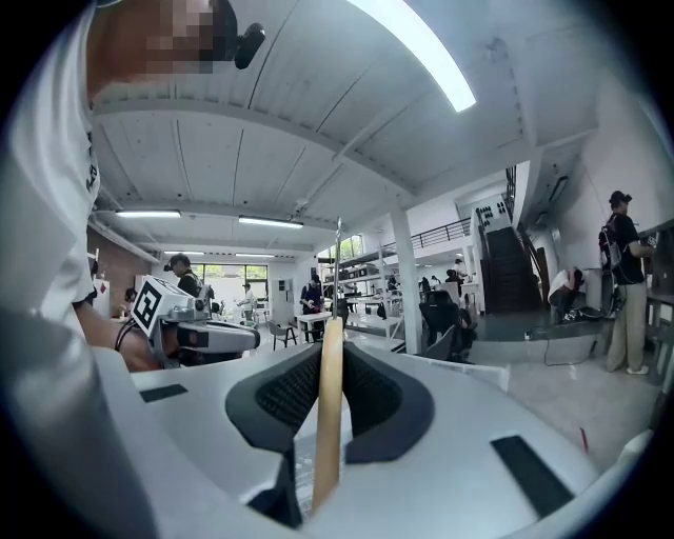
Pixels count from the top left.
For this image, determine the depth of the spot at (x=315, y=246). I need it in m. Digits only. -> 5.226
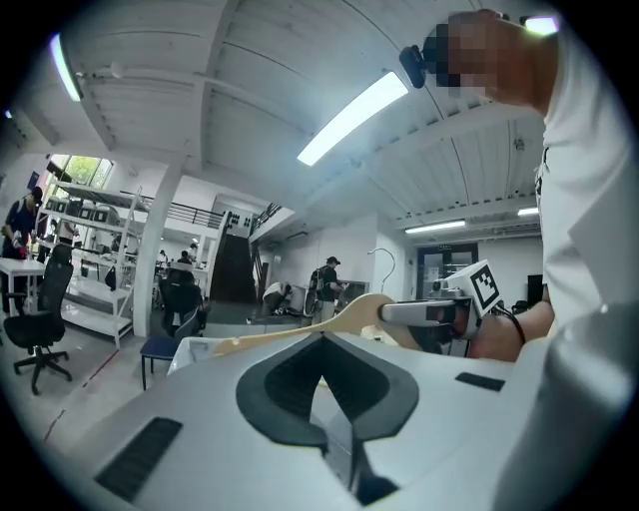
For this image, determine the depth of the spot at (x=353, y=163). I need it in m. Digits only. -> 1.472
